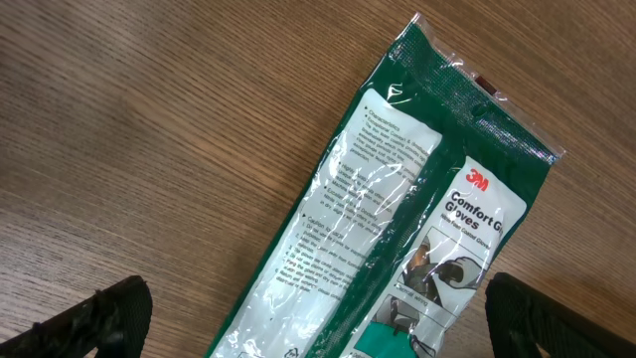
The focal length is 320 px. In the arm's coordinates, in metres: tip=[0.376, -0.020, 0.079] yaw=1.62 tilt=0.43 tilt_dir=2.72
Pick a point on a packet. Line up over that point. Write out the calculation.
Packet: pixel (409, 212)
Where the gripper would land: (287, 233)
Offset right in the image ≈ 0.072 m
Offset up in the image ≈ 0.008 m
Image right, in the arm's axes = (cos(yaw), sin(yaw)) = (cos(1.62), sin(1.62)) = (-0.049, 0.999)
Image up, in the arm's axes = (-sin(yaw), cos(yaw)) = (-0.999, -0.049)
Move = offset right · image right + offset up · image up = 0.072 · (-0.049, 0.999) + 0.008 · (-0.999, -0.049) = (-0.012, 0.072) m
New position = tip + move = (0.376, -0.020) + (-0.012, 0.072) = (0.364, 0.052) m
Length of the move = √((-0.012)² + 0.072²) = 0.073 m
Lined up already (within 0.02 m)? 0.073 ≥ 0.02, so no
